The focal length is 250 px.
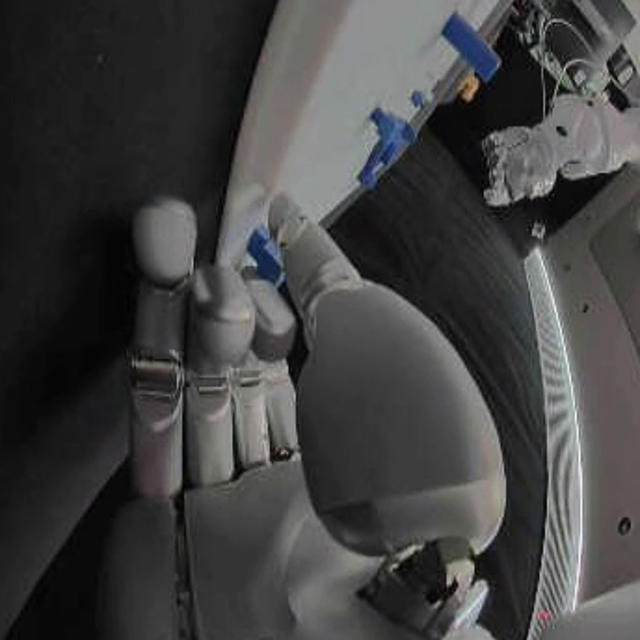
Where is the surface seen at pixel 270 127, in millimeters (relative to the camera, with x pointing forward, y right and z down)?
(70, -15, -49)

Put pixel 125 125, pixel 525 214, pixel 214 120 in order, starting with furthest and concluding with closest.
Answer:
pixel 525 214 > pixel 214 120 > pixel 125 125

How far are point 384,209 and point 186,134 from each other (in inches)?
47.19

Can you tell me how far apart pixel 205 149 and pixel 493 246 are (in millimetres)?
2345

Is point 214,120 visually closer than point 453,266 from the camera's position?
Yes

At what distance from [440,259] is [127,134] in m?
1.378

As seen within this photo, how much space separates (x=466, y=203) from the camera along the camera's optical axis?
1.823 meters

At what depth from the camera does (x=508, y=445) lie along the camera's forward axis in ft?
3.196

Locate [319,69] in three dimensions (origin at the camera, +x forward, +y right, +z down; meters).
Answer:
(0.054, 0.000, -0.053)

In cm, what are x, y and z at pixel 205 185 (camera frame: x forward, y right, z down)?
(8.2, -4.2, -4.0)

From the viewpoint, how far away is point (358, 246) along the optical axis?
3.093ft

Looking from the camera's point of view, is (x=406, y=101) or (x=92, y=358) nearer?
(x=92, y=358)

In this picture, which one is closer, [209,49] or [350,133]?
[209,49]

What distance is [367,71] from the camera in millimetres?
74

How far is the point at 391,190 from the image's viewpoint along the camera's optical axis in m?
1.250

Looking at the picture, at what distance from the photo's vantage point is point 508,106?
1779 millimetres

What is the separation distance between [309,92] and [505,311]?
1868mm

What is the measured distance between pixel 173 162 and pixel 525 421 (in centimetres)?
169.5

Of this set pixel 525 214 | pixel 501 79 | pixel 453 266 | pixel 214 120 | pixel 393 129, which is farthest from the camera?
pixel 525 214

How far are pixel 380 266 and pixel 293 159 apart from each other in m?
0.922

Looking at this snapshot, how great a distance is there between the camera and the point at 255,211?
109 mm

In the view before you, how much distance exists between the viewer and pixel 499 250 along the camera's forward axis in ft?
6.066

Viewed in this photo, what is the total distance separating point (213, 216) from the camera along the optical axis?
0.100 meters
